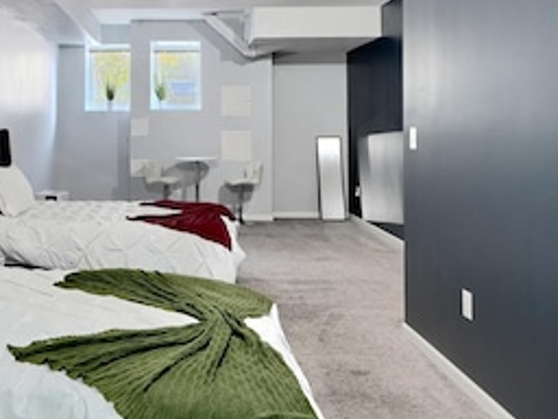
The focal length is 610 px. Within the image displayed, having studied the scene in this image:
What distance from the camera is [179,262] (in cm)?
357

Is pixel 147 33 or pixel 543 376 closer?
pixel 543 376

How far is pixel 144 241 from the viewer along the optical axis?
3.58 meters

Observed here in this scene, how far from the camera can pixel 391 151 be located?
5.33m

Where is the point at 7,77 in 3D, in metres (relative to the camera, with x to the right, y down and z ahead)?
(-2.53, -1.21, 5.19)

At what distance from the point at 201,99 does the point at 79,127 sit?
171 cm

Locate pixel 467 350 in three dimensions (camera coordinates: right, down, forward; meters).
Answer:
(0.83, 0.62, 3.19)

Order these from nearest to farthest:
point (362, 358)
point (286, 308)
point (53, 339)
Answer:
point (53, 339)
point (362, 358)
point (286, 308)

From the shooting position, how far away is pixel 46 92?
689 cm

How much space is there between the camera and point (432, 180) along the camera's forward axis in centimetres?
351

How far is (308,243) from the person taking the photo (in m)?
6.75

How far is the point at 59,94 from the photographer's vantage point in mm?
7652

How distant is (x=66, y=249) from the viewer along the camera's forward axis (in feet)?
11.6

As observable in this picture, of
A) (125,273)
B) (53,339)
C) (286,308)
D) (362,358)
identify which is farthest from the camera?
(286,308)

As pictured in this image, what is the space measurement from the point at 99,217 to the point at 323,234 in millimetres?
3676

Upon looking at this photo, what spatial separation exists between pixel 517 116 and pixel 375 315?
201 centimetres

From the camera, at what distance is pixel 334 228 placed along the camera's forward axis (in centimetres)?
783

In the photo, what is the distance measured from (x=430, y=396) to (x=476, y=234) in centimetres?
77

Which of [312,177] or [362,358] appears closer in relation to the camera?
[362,358]

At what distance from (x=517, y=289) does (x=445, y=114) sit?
98cm

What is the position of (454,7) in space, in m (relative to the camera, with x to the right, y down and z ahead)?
(0.85, -1.01, 3.10)

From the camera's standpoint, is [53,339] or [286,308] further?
[286,308]

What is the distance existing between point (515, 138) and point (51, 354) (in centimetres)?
197
